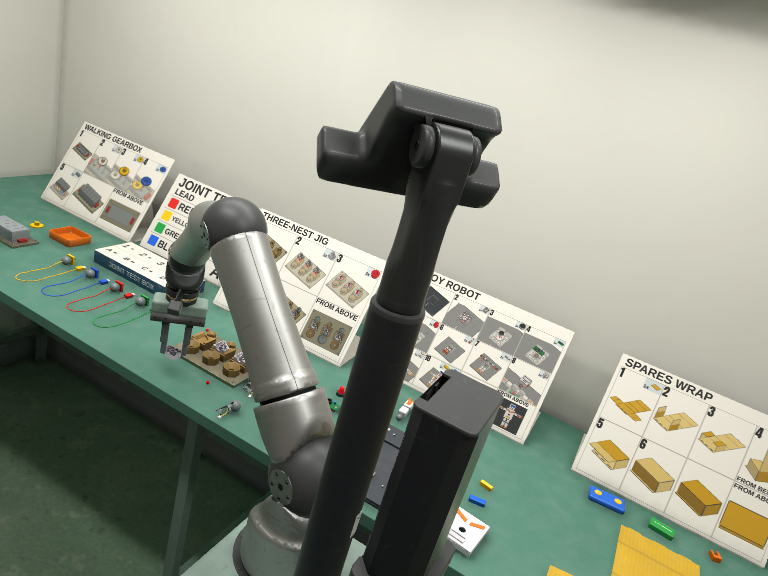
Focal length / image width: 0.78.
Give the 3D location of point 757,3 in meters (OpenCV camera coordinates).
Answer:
(0.760, -0.579, 1.227)

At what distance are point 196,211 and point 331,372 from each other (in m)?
0.65

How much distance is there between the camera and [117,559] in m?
1.79

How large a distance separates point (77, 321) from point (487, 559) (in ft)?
3.48

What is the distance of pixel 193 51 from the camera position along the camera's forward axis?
1890 mm

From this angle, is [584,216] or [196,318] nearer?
[196,318]

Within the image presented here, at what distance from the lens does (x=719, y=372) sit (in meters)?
1.42

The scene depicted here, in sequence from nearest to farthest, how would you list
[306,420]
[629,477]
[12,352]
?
[306,420], [629,477], [12,352]

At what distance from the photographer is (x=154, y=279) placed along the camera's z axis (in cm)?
164.1

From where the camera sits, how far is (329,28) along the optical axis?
166.4 centimetres

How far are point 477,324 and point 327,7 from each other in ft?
3.13

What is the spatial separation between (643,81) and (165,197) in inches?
60.40

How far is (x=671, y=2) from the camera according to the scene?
4.242ft

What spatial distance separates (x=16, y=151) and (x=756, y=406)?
7.961ft

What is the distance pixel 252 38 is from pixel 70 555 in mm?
1610

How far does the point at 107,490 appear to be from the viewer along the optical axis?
2.01m

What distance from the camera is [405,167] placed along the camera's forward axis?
542mm

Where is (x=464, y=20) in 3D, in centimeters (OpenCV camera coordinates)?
(20.0, -66.4, 149.6)

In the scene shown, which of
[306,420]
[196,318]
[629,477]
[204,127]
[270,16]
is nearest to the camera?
[306,420]

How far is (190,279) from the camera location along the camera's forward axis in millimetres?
1248

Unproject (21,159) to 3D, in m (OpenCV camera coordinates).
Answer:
(-1.311, -0.465, 2.181)

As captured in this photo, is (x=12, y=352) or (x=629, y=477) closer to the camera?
(x=629, y=477)

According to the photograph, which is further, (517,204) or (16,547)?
(16,547)
